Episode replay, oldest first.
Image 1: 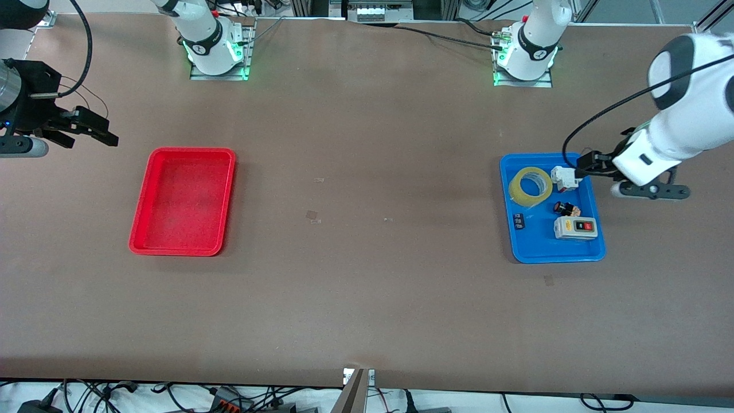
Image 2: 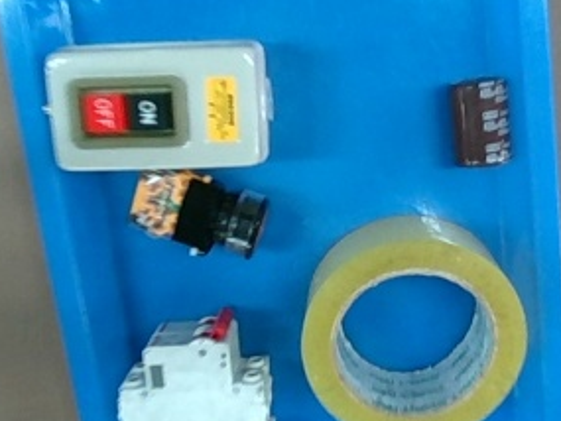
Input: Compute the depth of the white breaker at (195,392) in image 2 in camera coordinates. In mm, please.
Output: roughly 408 mm
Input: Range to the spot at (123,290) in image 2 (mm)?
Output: roughly 433 mm
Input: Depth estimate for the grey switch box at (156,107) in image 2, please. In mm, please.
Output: roughly 355 mm
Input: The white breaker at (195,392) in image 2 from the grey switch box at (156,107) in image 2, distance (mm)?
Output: roughly 154 mm
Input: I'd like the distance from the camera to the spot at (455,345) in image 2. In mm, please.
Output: roughly 432 mm
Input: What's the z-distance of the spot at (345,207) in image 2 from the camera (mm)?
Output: roughly 416 mm
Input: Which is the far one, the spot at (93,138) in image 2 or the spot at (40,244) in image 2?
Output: the spot at (40,244) in image 2
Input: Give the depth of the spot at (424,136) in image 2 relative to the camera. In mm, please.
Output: roughly 402 mm
